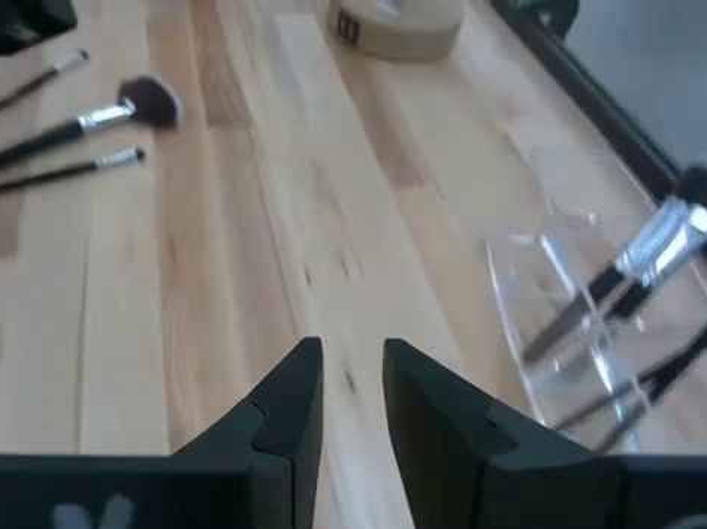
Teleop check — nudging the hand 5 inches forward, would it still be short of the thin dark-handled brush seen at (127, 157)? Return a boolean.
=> True
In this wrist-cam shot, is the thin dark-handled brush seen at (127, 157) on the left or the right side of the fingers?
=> left
